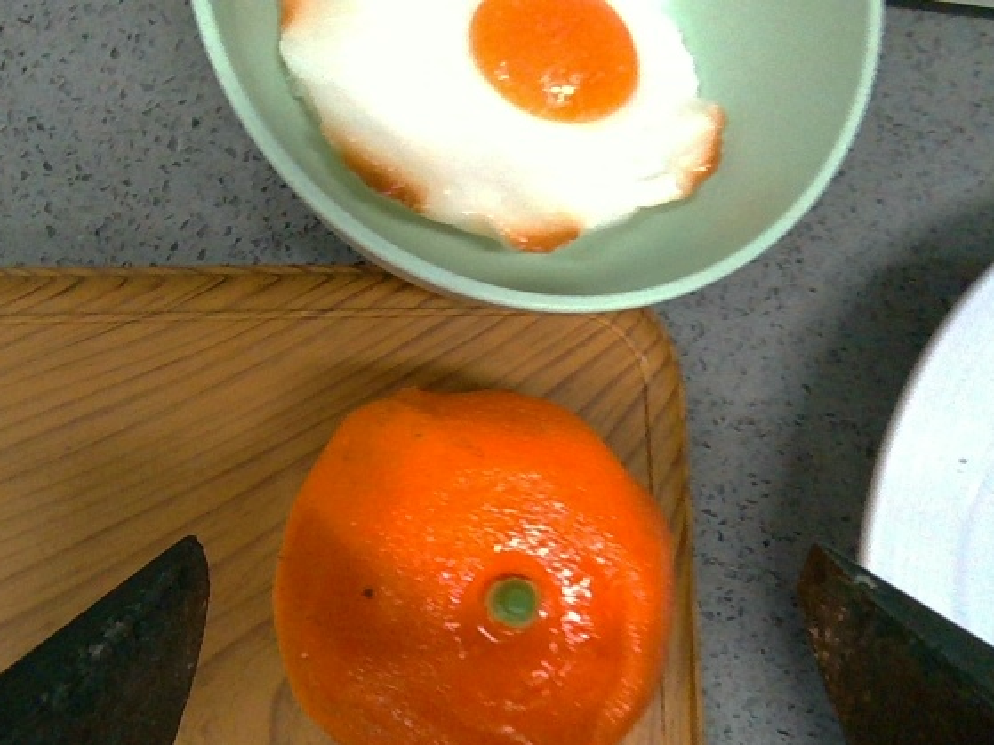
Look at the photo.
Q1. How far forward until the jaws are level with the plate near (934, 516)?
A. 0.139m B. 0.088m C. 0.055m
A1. C. 0.055m

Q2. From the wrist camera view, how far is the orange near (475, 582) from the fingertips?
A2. 0.007m

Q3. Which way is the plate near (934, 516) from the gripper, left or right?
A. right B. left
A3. A. right

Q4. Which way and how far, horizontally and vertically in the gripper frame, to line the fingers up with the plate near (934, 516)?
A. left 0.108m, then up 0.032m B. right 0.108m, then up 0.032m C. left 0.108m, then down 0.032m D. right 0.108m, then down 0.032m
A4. D. right 0.108m, then down 0.032m

